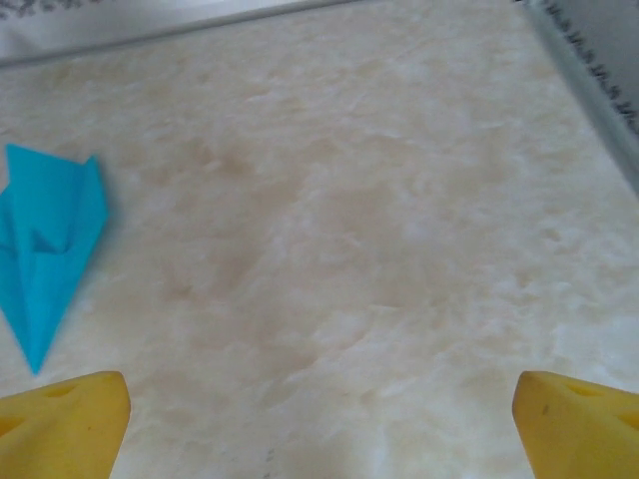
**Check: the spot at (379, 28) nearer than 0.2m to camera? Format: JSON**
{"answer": false}

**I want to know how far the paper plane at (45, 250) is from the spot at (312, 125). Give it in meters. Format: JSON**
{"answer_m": 0.268}

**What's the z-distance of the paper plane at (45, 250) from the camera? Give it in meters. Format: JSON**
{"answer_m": 0.335}

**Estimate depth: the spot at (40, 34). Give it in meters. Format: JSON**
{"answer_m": 0.500}

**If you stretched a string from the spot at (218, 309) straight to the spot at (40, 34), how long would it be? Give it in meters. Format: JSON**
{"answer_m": 0.464}

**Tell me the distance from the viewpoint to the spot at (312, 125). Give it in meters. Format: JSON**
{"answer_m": 0.396}

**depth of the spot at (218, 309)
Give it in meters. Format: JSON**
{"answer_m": 0.314}

